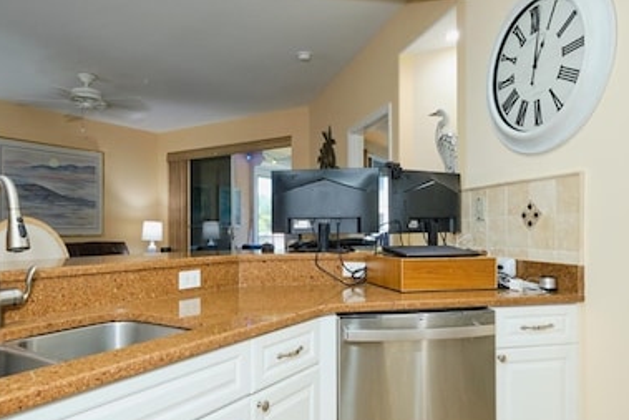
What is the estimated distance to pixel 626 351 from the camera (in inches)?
61.4

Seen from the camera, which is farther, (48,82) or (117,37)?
(48,82)

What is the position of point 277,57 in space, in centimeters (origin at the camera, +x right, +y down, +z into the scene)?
(-33, -135, 409)

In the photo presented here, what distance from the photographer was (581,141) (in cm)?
177

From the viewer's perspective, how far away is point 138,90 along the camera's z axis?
506 cm

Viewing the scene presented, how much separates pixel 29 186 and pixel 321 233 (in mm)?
4854

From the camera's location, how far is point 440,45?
316cm

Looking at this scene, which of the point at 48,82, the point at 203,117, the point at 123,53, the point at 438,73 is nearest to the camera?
the point at 438,73

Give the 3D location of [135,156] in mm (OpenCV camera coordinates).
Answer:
(-2737, -788, 6791)

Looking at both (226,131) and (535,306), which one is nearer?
(535,306)

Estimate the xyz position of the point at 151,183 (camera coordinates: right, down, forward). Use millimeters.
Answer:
(-2586, -400, 7045)

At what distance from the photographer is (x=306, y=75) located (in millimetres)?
4606

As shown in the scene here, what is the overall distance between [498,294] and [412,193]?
0.63 m

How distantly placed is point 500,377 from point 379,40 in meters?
2.80

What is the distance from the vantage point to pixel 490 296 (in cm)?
170

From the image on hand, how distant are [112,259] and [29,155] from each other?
4.70m

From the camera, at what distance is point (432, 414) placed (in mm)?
1538

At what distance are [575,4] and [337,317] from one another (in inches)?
59.3

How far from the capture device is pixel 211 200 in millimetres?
6909

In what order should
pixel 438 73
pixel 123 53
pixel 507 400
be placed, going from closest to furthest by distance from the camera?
pixel 507 400 < pixel 438 73 < pixel 123 53

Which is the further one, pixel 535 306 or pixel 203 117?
pixel 203 117

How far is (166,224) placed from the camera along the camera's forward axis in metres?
7.07

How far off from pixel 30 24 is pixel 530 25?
3434mm
